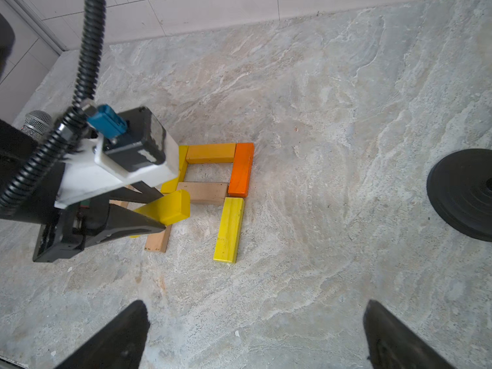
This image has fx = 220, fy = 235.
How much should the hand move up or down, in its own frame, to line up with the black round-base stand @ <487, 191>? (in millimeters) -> down 38 millimeters
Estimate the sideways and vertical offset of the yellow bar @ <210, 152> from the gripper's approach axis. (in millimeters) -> left 77 millimeters, down 39 millimeters
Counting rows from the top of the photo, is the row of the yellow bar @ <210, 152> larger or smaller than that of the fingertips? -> smaller
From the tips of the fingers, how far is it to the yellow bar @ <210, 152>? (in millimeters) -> approx. 317 millimeters
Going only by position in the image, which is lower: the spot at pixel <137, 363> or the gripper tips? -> the spot at pixel <137, 363>
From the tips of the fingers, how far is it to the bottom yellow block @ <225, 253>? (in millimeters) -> approx. 216 millimeters
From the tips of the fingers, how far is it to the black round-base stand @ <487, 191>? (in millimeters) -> approx. 336 millimeters
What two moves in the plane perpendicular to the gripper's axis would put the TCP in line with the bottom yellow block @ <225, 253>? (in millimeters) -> left 38 millimeters, down 128 millimeters
